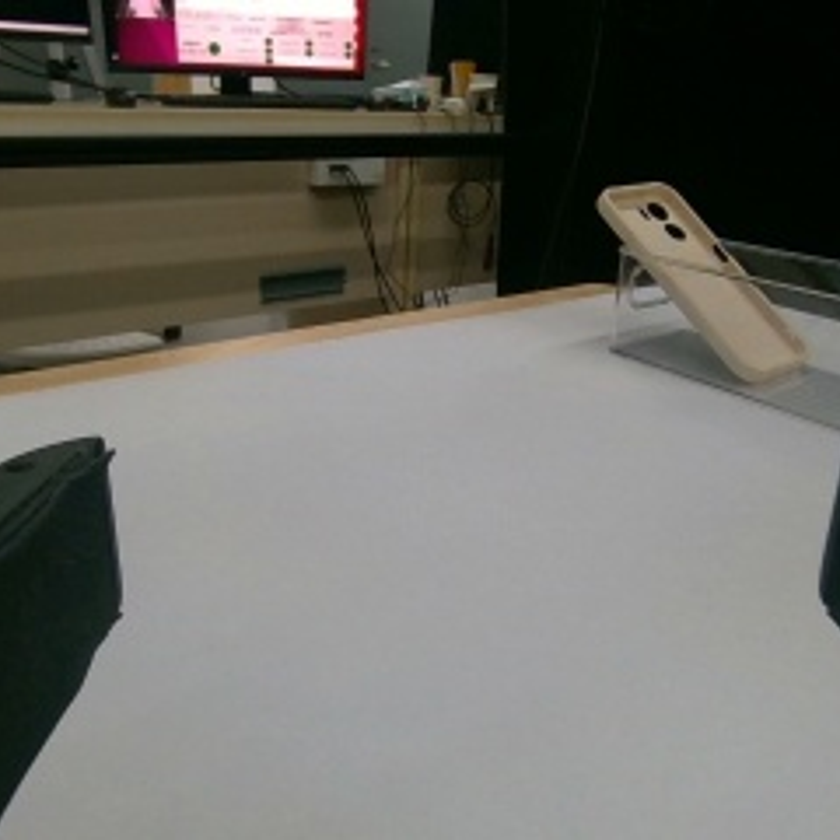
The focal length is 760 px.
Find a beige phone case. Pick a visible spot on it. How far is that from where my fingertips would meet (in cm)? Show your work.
Where the fingertips would meet: at (451, 470), depth ≈ 11.4 cm
Beige phone case: at (701, 278), depth ≈ 49.8 cm
Ahead = object depth - fingertip depth = 49.8 - 11.4 = 38.4 cm
Right of the fingertips ≈ 19.8 cm
Down from the fingertips ≈ -10.1 cm
Distance = sqrt(ahead^2 + right^2 + down^2) = sqrt(38.4^2 + 19.8^2 + (-10.1)^2) = 44.4 cm
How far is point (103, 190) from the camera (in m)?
1.411
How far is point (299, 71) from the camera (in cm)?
184.4
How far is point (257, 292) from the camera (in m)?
1.663
